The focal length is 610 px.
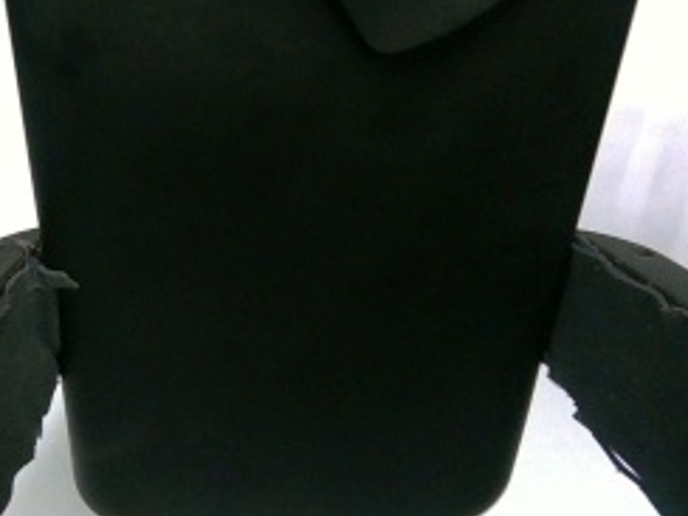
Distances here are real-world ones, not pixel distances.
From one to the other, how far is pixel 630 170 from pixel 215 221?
226 millimetres

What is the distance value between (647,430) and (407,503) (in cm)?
4.0

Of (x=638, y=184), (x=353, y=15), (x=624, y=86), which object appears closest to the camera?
(x=353, y=15)

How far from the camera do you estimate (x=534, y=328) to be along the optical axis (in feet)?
0.31

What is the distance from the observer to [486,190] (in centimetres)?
8.2

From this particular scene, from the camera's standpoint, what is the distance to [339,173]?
0.255ft

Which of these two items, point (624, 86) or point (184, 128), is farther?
point (624, 86)

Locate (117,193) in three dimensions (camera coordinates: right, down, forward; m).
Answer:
(-0.029, -0.008, 0.075)

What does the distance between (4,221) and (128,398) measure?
0.625 feet

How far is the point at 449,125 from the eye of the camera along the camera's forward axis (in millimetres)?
77

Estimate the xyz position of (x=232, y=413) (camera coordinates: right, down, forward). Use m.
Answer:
(-0.017, 0.023, 0.092)

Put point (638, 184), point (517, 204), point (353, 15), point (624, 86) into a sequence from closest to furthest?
1. point (353, 15)
2. point (517, 204)
3. point (638, 184)
4. point (624, 86)

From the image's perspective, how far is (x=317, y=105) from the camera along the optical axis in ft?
0.24

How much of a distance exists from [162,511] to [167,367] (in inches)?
1.10

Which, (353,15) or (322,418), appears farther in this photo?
(322,418)

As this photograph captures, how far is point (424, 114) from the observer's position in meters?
0.08

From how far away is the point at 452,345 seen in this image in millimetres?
93

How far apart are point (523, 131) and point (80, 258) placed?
59mm

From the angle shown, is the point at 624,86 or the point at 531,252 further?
the point at 624,86

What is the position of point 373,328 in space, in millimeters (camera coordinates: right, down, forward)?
(4, 10, 89)

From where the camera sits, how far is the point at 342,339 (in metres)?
0.09

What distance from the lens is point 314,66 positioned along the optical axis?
7.1cm
